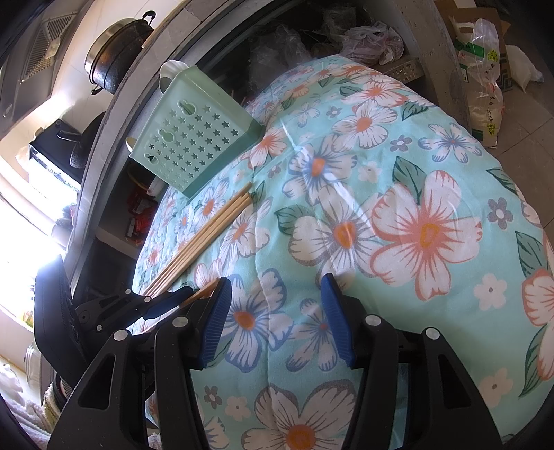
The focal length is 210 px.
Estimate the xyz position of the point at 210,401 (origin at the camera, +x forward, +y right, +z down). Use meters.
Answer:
(0.105, -0.044, 0.118)

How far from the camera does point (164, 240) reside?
0.350m

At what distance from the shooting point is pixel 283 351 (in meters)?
0.106

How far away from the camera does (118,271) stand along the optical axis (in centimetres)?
123.7

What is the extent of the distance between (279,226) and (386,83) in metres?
0.193

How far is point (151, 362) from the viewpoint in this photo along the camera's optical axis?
0.064 m

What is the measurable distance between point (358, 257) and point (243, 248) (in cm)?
9.3

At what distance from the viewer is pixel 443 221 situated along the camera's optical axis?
8.8 centimetres

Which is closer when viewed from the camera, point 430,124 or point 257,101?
point 430,124

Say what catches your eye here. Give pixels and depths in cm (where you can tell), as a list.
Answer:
- holder (197, 138): 26.6 cm
- black pot (114, 59)

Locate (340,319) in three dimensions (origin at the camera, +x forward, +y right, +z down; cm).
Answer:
(8.1, 2.8, 3.8)

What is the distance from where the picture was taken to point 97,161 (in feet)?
1.476

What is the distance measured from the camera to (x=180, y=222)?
327 mm

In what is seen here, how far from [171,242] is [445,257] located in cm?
35.2

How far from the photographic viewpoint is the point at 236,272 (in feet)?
0.529

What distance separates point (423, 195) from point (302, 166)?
0.105m

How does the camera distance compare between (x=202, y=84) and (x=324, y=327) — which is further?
(x=202, y=84)

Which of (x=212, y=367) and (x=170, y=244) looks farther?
(x=170, y=244)
